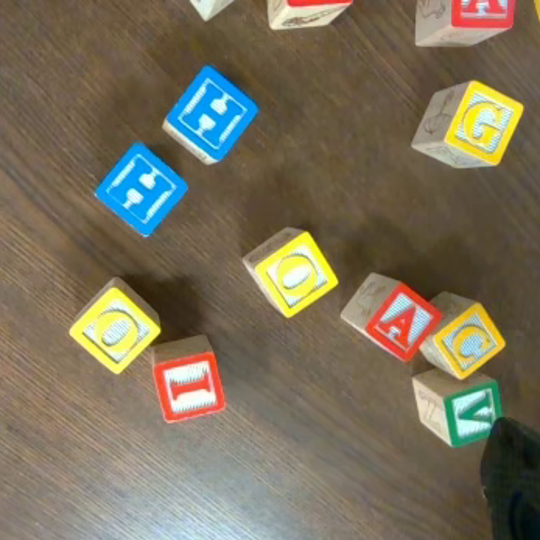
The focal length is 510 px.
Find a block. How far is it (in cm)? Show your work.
Location: (117, 326)
Endpoints: (90, 301), (141, 352)
Apparent span = sqrt((141 - 90)**2 + (352 - 301)**2) = 72 px
Physical span ~ 3.3 cm
Distance = focal length * physical span / apparent span = 510 * 3.3 / 72 = 23.4 cm
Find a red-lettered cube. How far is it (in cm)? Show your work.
Location: (386, 310)
Endpoints: (358, 291), (424, 338)
Apparent span = sqrt((424 - 358)**2 + (338 - 291)**2) = 81 px
Physical span ~ 3.9 cm
Distance = focal length * physical span / apparent span = 510 * 3.9 / 81 = 24.6 cm
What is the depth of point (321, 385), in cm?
27.8
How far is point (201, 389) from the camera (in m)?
0.239
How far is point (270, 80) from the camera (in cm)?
24.9
